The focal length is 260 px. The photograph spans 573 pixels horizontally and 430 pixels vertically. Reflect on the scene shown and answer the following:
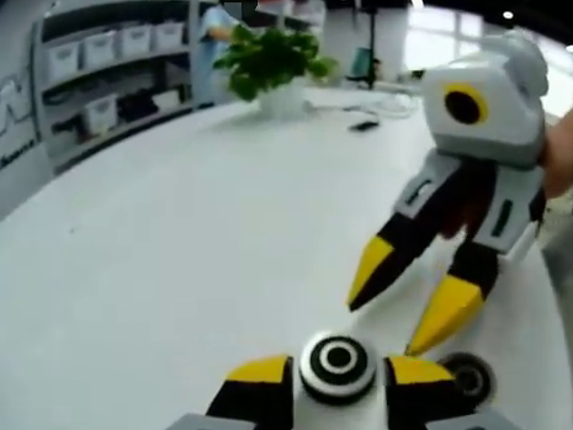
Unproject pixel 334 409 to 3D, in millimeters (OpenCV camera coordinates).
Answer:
(21, 103, 110)

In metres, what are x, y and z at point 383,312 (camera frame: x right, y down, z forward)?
(0.066, 0.067, 0.163)

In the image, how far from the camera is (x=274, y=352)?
146mm

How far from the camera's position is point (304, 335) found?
15.6 cm

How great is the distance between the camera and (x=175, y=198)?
348mm

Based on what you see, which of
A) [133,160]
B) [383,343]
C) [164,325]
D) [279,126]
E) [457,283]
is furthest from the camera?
[279,126]

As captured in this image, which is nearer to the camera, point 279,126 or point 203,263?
point 203,263

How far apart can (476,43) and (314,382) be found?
554.7cm

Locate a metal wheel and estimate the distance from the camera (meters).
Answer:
(339, 366), 0.116 meters

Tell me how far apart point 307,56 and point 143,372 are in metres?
0.752

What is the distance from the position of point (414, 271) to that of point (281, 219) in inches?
5.66

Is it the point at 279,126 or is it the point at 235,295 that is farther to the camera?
the point at 279,126

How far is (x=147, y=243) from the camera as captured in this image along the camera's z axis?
263mm

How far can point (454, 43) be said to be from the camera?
131.77 inches

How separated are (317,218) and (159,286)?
16.9 cm

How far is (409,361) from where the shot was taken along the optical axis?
0.083 metres

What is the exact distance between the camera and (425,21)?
3.433 metres

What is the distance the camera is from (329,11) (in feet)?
13.344
